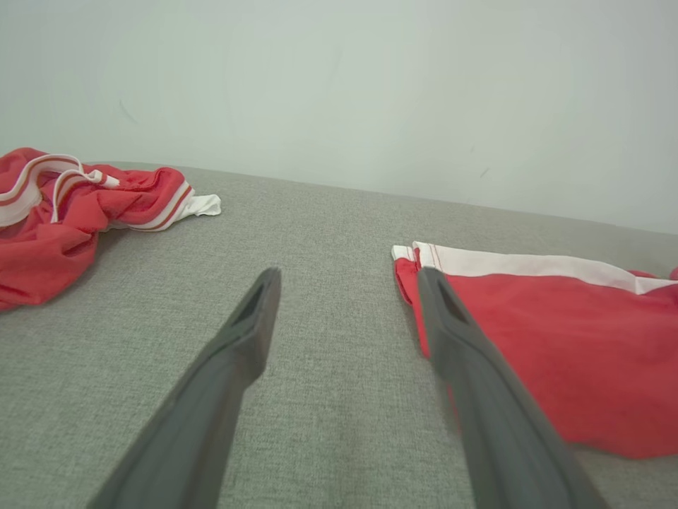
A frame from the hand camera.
I want the one farther from the camera, point <426, 195> or the shorts seen at <571, 347>.
Point <426, 195>
I want the one farther from the camera, point <68, 449> or point <289, 78>.
Point <289, 78>
I want the one farther from the camera, point <531, 138> or point <505, 383>.
Point <531, 138>
In this picture, how far from the camera is point <319, 39>? A rough figure will do. Say it as you would aloud.
Forty-eight centimetres
Depth to point <154, 116>, please. A rough figure will do. Say it as you would aloud.
Fifty-four centimetres
Distance between point <154, 116> and the shorts seen at <571, 347> please
A rough figure will do. Say it as you would aloud.
Sixty-one centimetres
Work out how far point <319, 39> is from point <68, 449>. A rough figure will do. Say it as you would aloud.
Fifty-two centimetres
